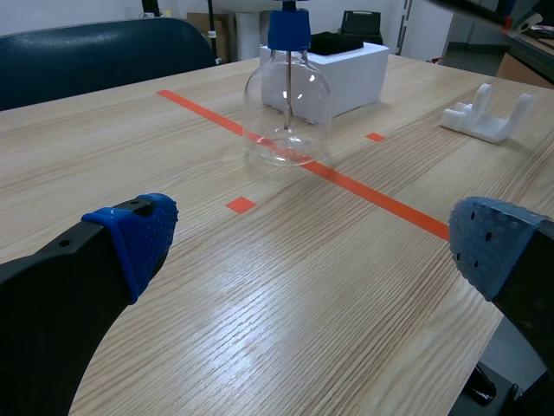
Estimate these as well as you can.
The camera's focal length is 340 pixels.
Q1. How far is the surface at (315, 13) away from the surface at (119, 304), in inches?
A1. It comes to 105.2 in.

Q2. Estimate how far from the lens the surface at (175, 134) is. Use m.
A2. Somewhere near 0.414 m.

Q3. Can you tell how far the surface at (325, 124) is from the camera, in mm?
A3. It's roughly 351 mm from the lens.

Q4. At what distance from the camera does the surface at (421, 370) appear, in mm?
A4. The surface at (421, 370) sits about 186 mm away.

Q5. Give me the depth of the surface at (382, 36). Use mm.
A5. That's 2518 mm.

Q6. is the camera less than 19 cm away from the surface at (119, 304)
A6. Yes

